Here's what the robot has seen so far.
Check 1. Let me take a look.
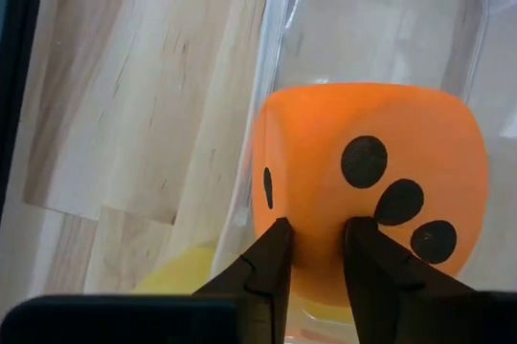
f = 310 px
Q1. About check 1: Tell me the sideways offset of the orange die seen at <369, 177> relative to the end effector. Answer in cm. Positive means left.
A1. -1.6

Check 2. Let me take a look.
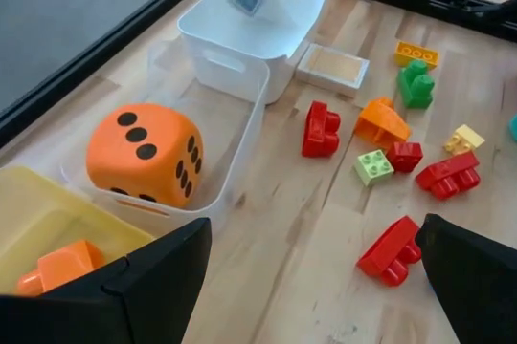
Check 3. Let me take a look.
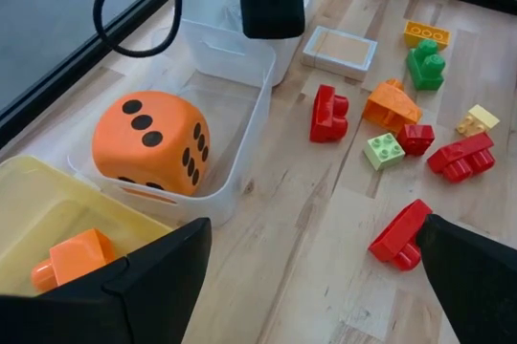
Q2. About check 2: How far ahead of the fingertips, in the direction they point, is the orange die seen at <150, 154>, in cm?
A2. 15.4

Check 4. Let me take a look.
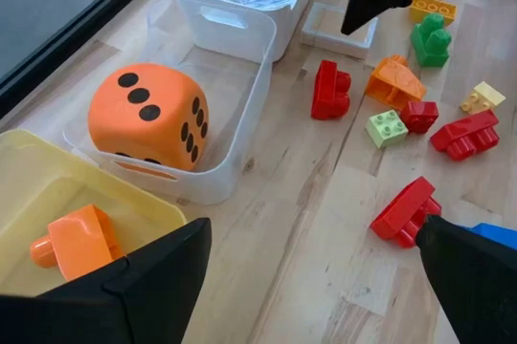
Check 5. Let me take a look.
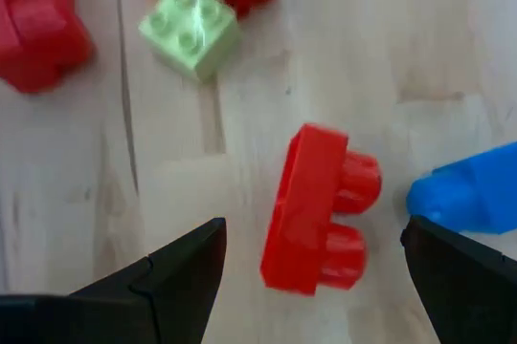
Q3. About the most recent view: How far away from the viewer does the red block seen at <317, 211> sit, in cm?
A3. 11.5

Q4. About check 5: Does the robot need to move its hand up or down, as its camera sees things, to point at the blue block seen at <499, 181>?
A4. up

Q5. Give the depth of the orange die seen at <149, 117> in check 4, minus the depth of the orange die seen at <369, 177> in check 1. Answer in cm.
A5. 15.2

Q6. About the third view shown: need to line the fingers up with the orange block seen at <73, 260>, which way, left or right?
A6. left

